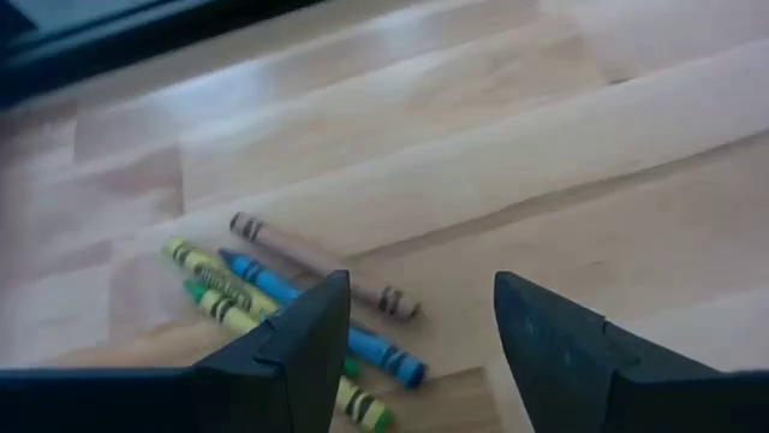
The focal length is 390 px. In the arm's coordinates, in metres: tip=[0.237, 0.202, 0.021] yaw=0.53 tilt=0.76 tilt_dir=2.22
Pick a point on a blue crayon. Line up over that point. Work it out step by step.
Blue crayon: pixel (373, 348)
Where the gripper would land: (427, 309)
Error right in the picture ≈ -0.018 m
Error up in the picture ≈ -0.014 m
Picture right, in the arm's axes = (cos(yaw), sin(yaw)) = (cos(0.53), sin(0.53)) = (0.863, 0.506)
Picture up, in the arm's axes = (-sin(yaw), cos(yaw)) = (-0.506, 0.863)
Move = error right * picture right + error up * picture up = -0.018 * (0.863, 0.506) + (-0.014) * (-0.506, 0.863) = (-0.008, -0.021) m
New position = tip + move = (0.237, 0.202) + (-0.008, -0.021) = (0.229, 0.181) m
Distance to move = sqrt((-0.008)^2 + (-0.021)^2) = 0.022 m
Lined up already (within 0.02 m)? 0.022 >= 0.02, so no
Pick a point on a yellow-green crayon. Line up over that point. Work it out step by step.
Yellow-green crayon: pixel (218, 306)
Where the gripper would land: (427, 309)
Error right in the picture ≈ -0.078 m
Error up in the picture ≈ 0.003 m
Picture right, in the arm's axes = (cos(yaw), sin(yaw)) = (cos(0.53), sin(0.53)) = (0.863, 0.506)
Picture up, in the arm's axes = (-sin(yaw), cos(yaw)) = (-0.506, 0.863)
Move = error right * picture right + error up * picture up = -0.078 * (0.863, 0.506) + 0.003 * (-0.506, 0.863) = (-0.069, -0.037) m
New position = tip + move = (0.237, 0.202) + (-0.069, -0.037) = (0.168, 0.165) m
Distance to move = sqrt((-0.069)^2 + (-0.037)^2) = 0.078 m
Lined up already (within 0.02 m)? 0.078 >= 0.02, so no
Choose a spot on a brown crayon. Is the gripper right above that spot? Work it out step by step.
Brown crayon: pixel (375, 292)
Where the gripper would land: (427, 309)
Error right in the picture ≈ -0.018 m
Error up in the picture ≈ 0.006 m
Picture right, in the arm's axes = (cos(yaw), sin(yaw)) = (cos(0.53), sin(0.53)) = (0.863, 0.506)
Picture up, in the arm's axes = (-sin(yaw), cos(yaw)) = (-0.506, 0.863)
Move = error right * picture right + error up * picture up = -0.018 * (0.863, 0.506) + 0.006 * (-0.506, 0.863) = (-0.019, -0.004) m
New position = tip + move = (0.237, 0.202) + (-0.019, -0.004) = (0.218, 0.198) m
Distance to move = sqrt((-0.019)^2 + (-0.004)^2) = 0.019 m
Lined up (within 0.02 m)? 0.019 < 0.02, so yes
